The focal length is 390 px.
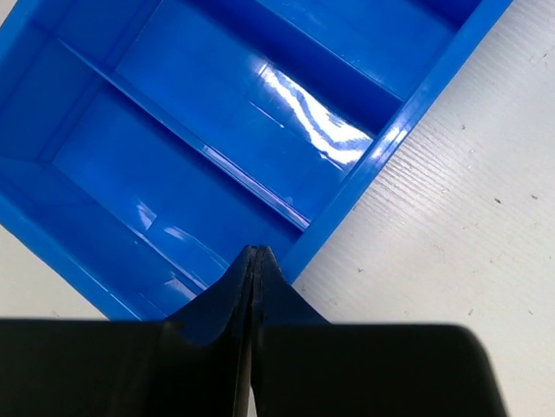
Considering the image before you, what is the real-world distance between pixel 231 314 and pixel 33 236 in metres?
0.162

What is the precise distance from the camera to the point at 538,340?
0.787 ft

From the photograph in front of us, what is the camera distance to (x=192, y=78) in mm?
265

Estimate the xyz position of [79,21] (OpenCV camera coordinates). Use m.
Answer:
(-0.115, -0.109, 0.221)

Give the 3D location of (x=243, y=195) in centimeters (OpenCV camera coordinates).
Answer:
(-2.3, -0.9, 26.1)

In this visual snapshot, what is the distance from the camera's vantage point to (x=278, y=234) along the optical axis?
25.8cm

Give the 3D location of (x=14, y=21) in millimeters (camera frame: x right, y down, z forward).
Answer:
(-135, -96, 195)

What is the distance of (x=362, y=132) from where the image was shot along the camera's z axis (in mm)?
251

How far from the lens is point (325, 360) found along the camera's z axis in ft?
0.104

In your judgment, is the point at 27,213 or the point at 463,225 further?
the point at 463,225

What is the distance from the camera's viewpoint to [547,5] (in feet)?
0.786

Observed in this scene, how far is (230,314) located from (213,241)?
184 millimetres

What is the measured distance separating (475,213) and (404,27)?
0.128m

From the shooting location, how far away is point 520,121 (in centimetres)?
24.1

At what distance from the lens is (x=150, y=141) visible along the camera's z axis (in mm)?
269

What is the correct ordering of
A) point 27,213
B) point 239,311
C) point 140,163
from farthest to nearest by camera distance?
point 140,163, point 27,213, point 239,311

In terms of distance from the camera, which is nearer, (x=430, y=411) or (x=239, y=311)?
(x=430, y=411)

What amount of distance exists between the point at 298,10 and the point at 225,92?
73mm

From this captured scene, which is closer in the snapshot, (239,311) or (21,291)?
(239,311)

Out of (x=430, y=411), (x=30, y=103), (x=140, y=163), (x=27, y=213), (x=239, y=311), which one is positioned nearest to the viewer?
(x=430, y=411)

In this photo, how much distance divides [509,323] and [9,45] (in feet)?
1.081

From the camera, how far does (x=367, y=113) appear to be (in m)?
0.236

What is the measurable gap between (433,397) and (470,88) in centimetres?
25.9
